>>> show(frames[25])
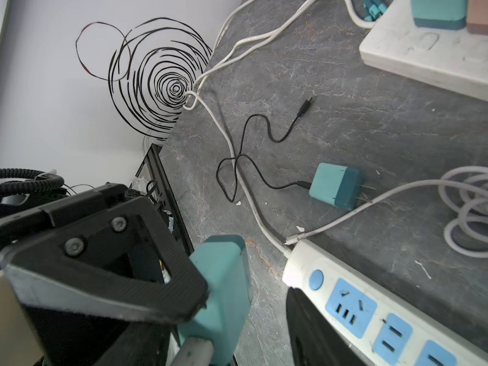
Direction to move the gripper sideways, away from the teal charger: left.
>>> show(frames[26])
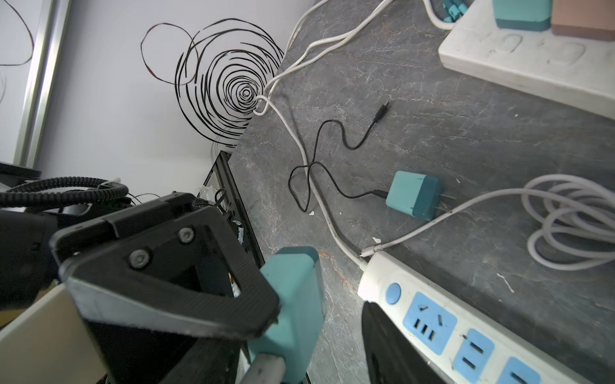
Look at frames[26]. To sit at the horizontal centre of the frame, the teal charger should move left.
